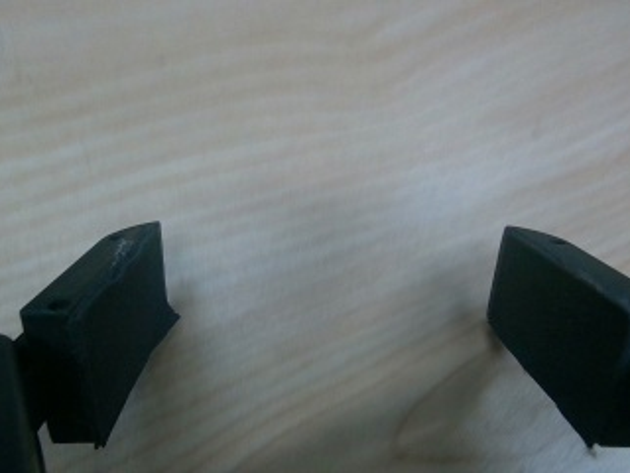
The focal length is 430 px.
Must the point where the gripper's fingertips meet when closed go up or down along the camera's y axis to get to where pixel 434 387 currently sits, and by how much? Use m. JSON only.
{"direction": "down", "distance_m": 0.026}

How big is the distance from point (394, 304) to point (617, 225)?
2.66 inches

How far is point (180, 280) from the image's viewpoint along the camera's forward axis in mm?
106

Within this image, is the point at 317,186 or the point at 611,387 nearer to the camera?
the point at 611,387

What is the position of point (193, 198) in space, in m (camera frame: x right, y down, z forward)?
(-0.034, -0.011, 0.117)

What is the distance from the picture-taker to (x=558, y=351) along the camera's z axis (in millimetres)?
75

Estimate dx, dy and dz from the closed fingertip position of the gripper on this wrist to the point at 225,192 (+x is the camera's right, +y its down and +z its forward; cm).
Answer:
(-2.8, -2.0, 0.4)

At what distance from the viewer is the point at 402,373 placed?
0.324 ft

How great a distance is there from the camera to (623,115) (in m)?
0.140

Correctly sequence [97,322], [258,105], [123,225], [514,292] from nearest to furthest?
[97,322]
[514,292]
[123,225]
[258,105]

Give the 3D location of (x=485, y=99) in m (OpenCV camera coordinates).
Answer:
(0.055, -0.044, 0.141)

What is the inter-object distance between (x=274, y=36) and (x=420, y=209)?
8.2 cm

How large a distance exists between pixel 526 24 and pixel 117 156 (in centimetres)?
15.0

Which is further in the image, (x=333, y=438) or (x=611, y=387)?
(x=333, y=438)

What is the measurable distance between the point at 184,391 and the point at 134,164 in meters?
0.066

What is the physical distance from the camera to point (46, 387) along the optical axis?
6.1 cm

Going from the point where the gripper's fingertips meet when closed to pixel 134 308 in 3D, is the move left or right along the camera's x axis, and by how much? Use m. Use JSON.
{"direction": "left", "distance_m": 0.035}

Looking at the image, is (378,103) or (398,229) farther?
(378,103)

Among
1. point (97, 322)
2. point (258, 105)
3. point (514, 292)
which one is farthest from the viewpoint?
point (258, 105)

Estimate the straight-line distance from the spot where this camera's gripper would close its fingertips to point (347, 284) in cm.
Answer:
0.9

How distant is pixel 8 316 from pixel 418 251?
10.3cm

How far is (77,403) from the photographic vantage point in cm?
6.2

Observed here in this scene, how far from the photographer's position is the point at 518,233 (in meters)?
0.086

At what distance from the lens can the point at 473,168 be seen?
12.7cm

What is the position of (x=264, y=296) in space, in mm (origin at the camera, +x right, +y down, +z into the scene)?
(-13, 15, 105)

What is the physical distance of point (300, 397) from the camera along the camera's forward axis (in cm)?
9.5
